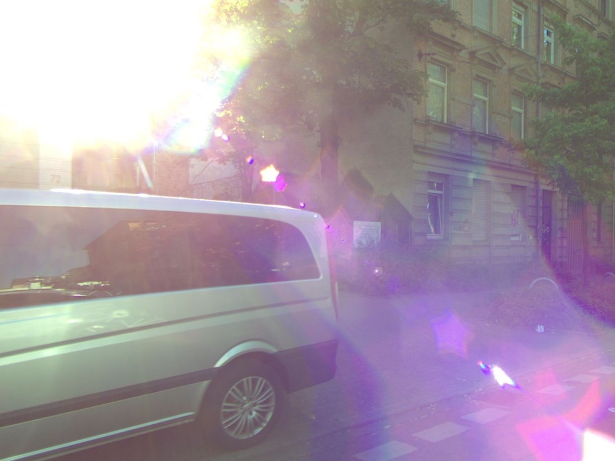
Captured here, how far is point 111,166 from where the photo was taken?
3263 centimetres

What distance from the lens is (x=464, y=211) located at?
16107 millimetres

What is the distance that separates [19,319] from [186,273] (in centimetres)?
98

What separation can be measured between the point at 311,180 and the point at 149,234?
1481cm

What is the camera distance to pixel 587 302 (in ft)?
28.1

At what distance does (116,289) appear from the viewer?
3.26m

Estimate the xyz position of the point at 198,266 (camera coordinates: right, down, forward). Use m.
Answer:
(-0.89, 0.29, 4.18)

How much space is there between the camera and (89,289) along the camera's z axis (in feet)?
10.7

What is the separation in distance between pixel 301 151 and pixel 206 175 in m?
8.52

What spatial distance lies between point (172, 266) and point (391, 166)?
12669mm

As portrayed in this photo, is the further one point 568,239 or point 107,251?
point 568,239

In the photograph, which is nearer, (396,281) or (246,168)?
(396,281)

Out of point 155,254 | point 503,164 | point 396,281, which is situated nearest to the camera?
point 155,254

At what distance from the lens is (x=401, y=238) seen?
47.4ft

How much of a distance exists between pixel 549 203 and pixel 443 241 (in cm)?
729

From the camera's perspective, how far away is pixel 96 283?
322 centimetres

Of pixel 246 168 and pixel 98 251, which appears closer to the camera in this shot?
pixel 98 251

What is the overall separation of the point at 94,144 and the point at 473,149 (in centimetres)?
2272

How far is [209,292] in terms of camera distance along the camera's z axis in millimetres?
3641

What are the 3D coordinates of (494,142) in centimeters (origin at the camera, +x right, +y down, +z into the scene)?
(664, -300, 1710)

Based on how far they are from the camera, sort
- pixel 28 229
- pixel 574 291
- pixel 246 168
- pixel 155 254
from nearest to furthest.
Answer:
1. pixel 28 229
2. pixel 155 254
3. pixel 574 291
4. pixel 246 168

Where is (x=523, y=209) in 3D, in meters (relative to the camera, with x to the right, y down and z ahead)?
(8.45, -0.81, 18.65)

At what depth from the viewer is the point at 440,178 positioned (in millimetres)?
15808
